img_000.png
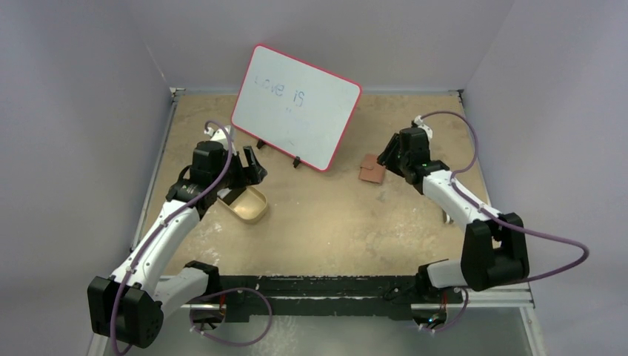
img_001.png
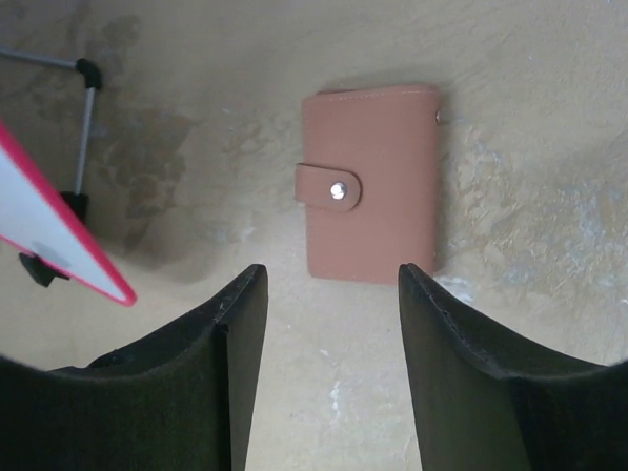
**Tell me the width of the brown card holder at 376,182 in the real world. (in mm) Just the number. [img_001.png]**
79

